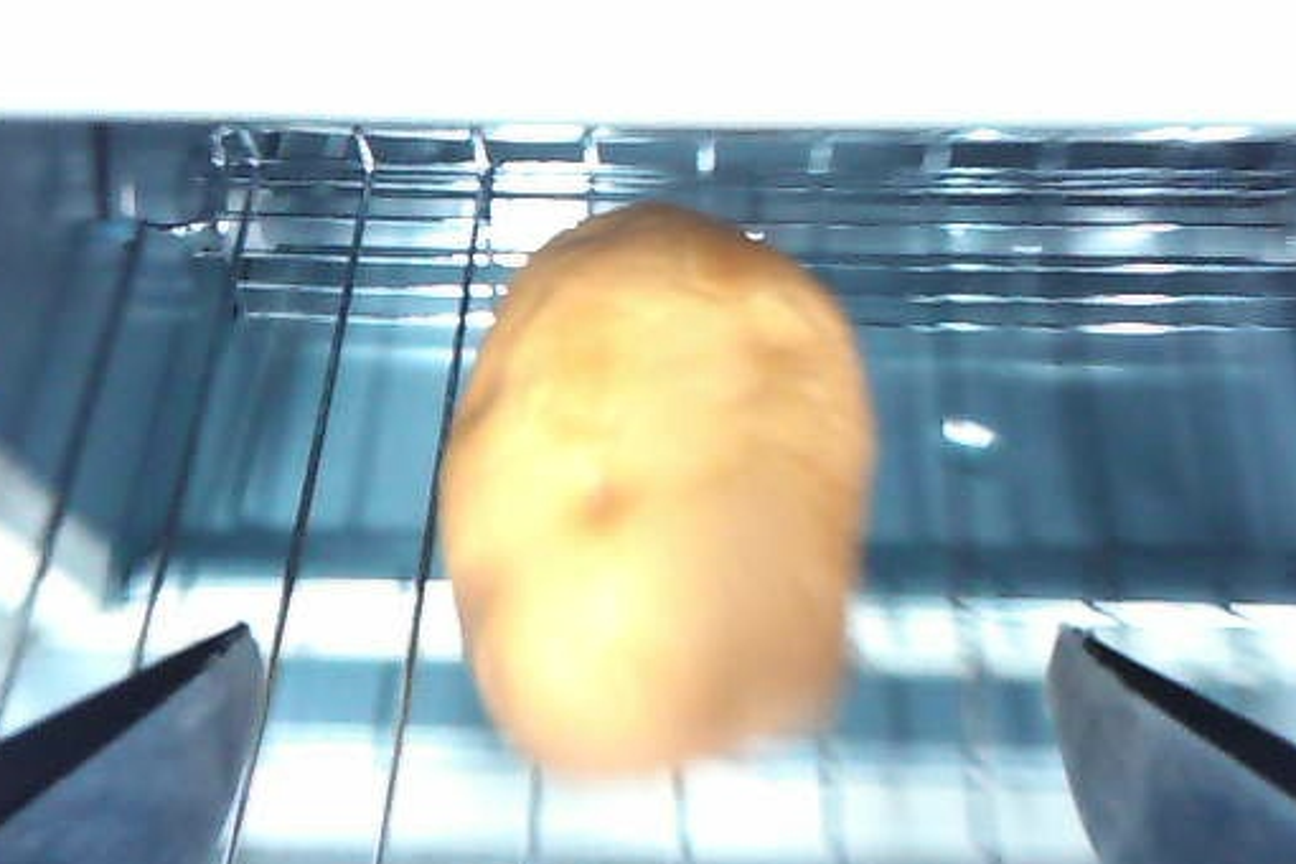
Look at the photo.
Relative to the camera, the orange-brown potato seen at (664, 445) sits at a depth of 0.15 m.
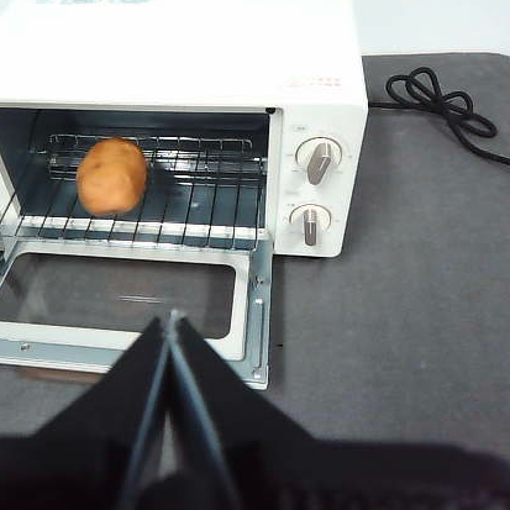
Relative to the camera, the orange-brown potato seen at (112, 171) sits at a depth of 0.50 m.
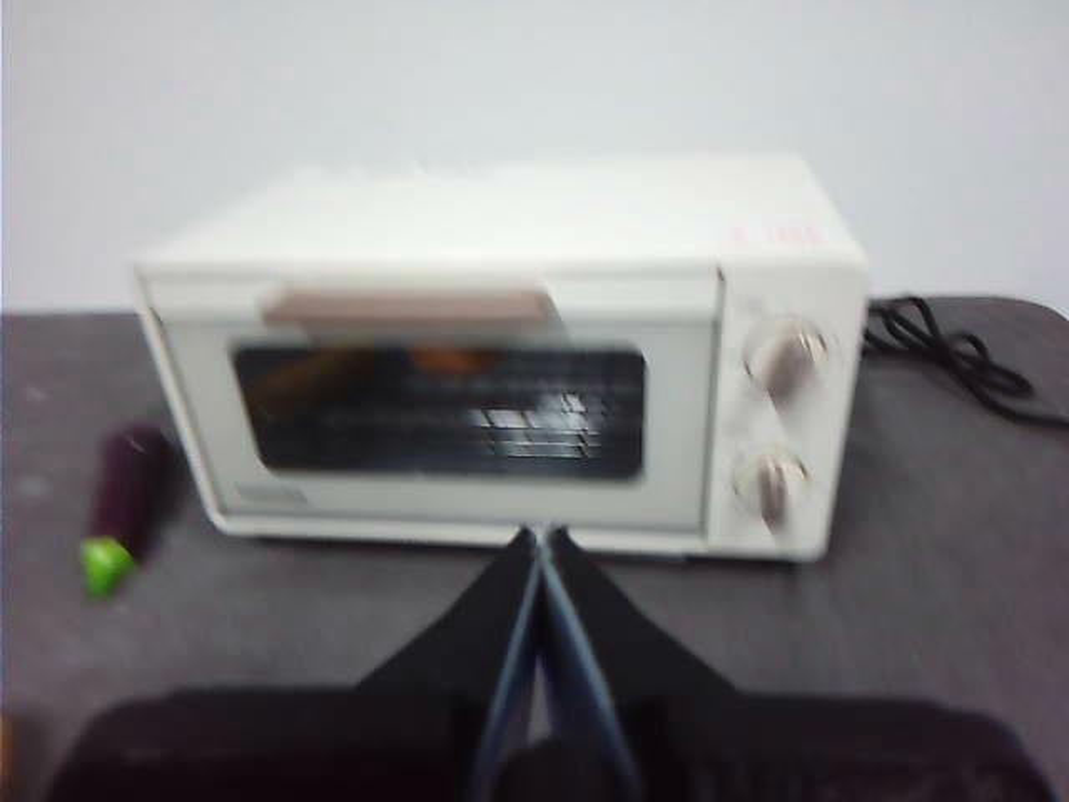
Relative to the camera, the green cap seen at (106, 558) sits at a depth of 0.45 m.
